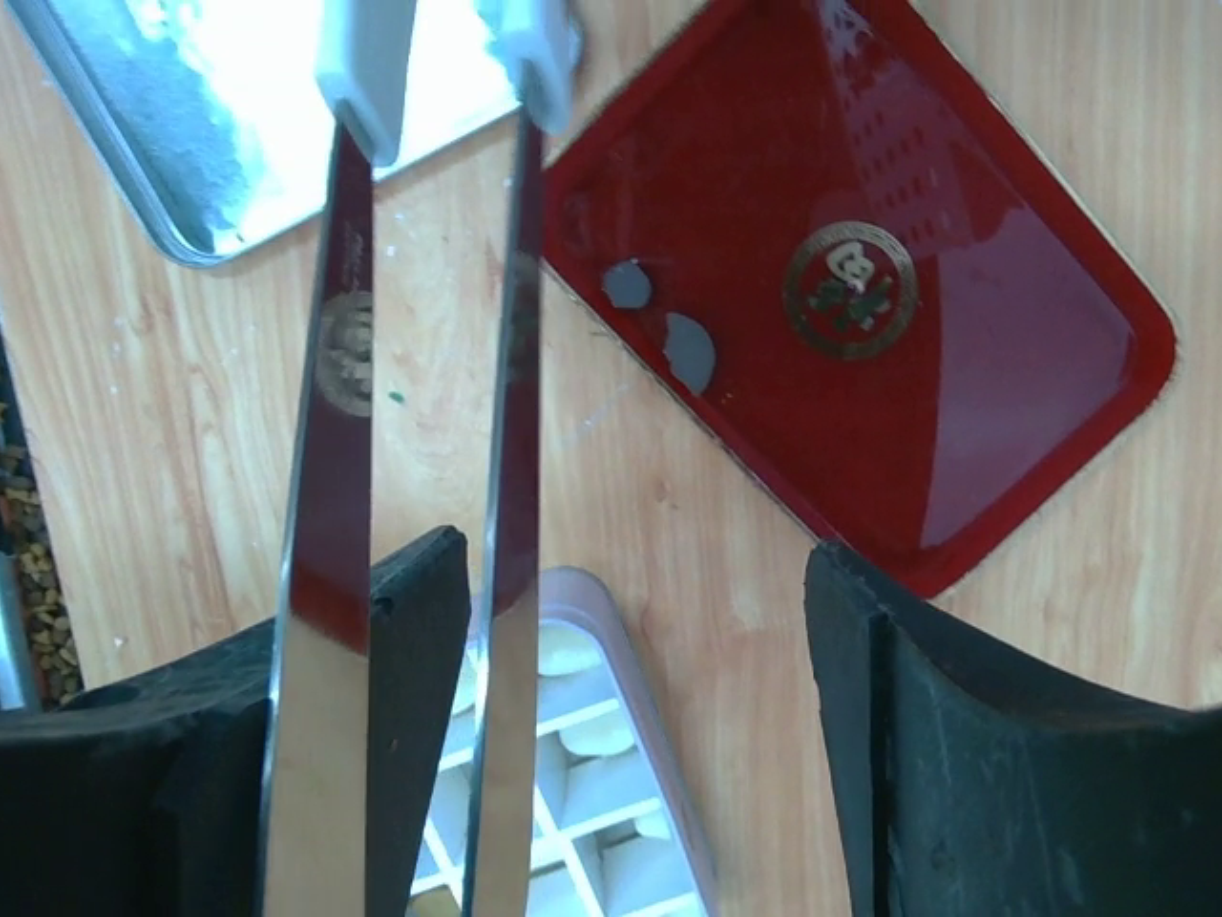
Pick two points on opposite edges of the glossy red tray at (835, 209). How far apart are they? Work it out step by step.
Real size ~ 23.8 cm
Edge pixels: (653, 59), (1065, 479)
Apparent size = sqrt((1065 - 653)**2 + (479 - 59)**2) = 588 px
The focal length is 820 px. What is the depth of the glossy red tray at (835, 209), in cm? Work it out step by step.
Depth = focal length * real size / apparent size = 820 * 23.8 / 588 = 33.2 cm
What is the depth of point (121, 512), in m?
0.345
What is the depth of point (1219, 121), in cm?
33.3
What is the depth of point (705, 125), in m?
0.323
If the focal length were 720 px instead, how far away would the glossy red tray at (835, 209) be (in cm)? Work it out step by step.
Depth = focal length * real size / apparent size = 720 * 23.8 / 588 = 29.1 cm
